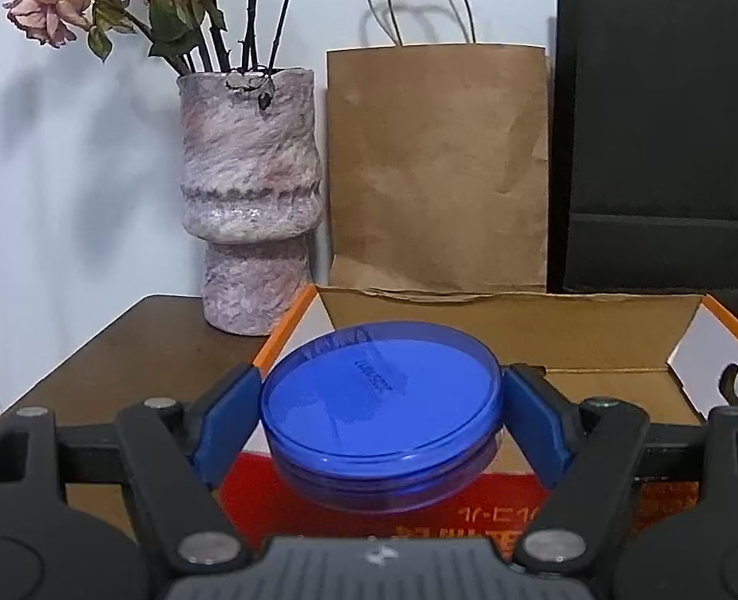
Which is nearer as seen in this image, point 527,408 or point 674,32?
point 527,408

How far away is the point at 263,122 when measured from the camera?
1.530ft

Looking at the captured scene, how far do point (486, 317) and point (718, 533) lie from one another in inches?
16.06

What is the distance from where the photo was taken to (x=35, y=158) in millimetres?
641

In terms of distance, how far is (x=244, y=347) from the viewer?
52.4 centimetres

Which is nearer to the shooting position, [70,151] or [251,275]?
[251,275]

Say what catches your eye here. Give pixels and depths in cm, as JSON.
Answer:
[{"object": "blue round container", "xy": [382, 395], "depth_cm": 14.5}]

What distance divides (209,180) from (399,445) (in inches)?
15.78

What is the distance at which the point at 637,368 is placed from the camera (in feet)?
1.510

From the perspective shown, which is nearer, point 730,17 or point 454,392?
point 454,392

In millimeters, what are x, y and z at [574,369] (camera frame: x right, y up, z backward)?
(170, -60, -469)

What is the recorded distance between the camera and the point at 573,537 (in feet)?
0.211

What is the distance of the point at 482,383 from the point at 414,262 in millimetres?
401

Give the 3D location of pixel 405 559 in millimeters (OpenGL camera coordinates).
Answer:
(4, -29, -62)

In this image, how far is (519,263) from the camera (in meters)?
0.519

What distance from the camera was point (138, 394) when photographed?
440 millimetres

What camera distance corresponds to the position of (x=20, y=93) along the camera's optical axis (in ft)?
2.009

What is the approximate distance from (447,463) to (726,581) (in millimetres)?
80
